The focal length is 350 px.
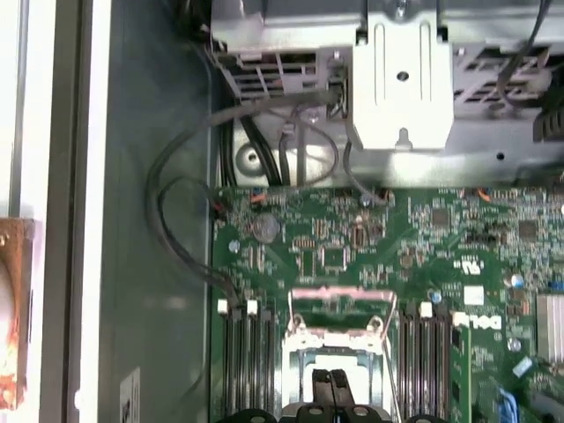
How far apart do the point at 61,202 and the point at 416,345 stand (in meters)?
0.226

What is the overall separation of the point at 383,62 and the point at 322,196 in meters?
0.105

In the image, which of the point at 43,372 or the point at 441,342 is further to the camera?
the point at 441,342

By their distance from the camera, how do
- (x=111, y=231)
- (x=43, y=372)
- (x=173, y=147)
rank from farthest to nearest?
(x=173, y=147)
(x=111, y=231)
(x=43, y=372)

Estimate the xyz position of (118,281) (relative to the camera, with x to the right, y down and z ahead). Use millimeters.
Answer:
(-65, 27, 139)

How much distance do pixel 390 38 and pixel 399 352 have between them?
0.646ft

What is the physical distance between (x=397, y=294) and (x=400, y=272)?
1.5cm

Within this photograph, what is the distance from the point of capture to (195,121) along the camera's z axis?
22.8cm

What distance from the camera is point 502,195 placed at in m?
0.241

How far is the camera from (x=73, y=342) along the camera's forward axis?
109mm

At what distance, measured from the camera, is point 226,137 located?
0.908 ft

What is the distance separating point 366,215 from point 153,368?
0.163m

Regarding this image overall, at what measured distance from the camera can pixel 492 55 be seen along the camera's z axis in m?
0.183

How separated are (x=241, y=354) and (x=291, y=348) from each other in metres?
0.036

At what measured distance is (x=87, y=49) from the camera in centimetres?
11.3

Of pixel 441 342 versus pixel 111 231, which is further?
pixel 441 342

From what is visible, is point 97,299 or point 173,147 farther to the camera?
point 173,147

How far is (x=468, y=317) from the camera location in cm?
23.8

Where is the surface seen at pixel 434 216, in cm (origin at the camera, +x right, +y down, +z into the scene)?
(10.7, 0.1, 24.5)

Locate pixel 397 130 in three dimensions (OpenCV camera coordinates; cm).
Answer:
(5.6, -4.1, 17.0)

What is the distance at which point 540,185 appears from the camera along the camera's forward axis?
0.251 meters

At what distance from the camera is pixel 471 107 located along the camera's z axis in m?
0.256

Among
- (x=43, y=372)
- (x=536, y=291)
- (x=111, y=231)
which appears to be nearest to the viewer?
(x=43, y=372)
